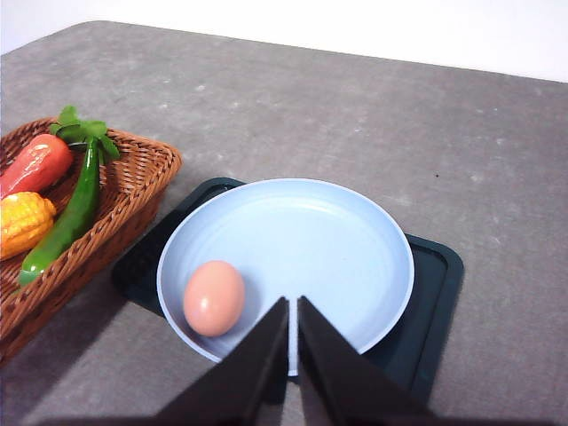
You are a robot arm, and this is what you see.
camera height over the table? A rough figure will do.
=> about 27 cm
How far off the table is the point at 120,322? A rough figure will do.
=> about 0 cm
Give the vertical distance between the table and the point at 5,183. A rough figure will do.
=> about 5 cm
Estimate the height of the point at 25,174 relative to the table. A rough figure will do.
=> about 6 cm
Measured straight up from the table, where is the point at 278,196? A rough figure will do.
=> about 2 cm
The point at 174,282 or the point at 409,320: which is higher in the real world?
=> the point at 174,282
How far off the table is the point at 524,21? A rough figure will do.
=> about 8 cm
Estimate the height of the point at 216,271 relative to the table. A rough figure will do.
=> about 5 cm
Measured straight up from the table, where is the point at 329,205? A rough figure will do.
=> about 2 cm
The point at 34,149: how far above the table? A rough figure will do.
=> about 7 cm
